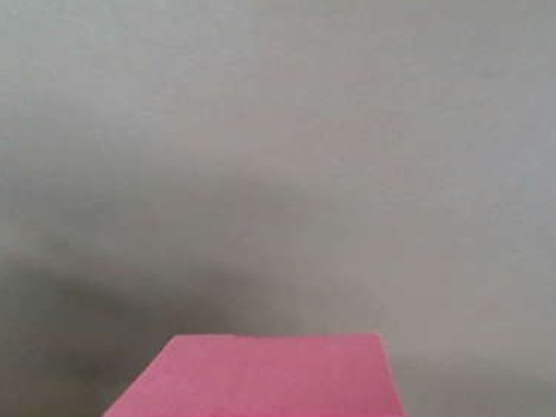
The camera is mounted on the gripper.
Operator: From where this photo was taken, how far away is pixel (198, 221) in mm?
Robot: 274 mm
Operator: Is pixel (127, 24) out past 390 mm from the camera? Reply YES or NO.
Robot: NO
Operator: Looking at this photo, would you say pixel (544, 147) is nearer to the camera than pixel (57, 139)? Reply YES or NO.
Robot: YES
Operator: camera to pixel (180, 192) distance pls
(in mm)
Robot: 275 mm
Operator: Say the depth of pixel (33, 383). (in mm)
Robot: 300 mm
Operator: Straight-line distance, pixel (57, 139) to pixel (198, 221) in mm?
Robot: 80 mm
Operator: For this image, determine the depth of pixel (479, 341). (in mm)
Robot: 251 mm
